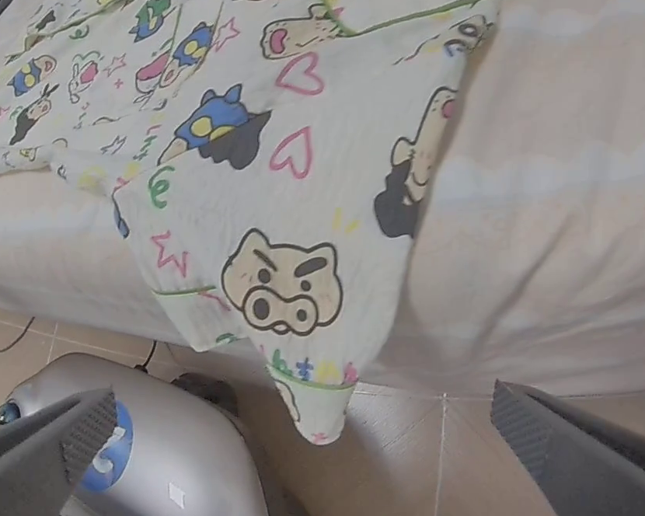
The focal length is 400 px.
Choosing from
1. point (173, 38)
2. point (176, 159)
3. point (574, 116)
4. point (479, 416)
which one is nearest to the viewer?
point (574, 116)

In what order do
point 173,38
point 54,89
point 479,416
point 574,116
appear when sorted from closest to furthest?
point 574,116 < point 173,38 < point 54,89 < point 479,416

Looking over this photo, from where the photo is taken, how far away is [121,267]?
22.3 cm

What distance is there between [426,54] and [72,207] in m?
0.226

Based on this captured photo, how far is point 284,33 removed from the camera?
18.8 cm

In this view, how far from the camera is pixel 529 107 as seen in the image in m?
0.145

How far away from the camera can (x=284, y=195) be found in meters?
0.164

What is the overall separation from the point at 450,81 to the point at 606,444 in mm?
138

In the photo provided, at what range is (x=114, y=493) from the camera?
0.337 metres

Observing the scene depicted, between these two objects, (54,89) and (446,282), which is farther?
(54,89)

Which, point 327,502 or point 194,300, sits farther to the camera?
point 327,502

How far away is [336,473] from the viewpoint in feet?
1.704

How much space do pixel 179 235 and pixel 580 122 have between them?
180 millimetres

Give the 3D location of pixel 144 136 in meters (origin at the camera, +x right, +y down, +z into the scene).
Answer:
(-0.101, -0.067, 0.206)

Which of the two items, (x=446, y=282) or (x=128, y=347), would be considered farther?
(x=128, y=347)

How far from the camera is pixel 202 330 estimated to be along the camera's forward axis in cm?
20.2

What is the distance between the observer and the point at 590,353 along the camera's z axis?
186mm

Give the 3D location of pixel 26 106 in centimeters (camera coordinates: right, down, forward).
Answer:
(-27.6, -13.4, 29.8)

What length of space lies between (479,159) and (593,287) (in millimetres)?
67

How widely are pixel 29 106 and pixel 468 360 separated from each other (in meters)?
0.403

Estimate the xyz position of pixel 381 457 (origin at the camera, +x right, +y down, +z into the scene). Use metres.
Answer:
(0.078, 0.262, 0.509)

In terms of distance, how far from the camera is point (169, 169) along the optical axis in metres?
0.185

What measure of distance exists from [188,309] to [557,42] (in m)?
0.216
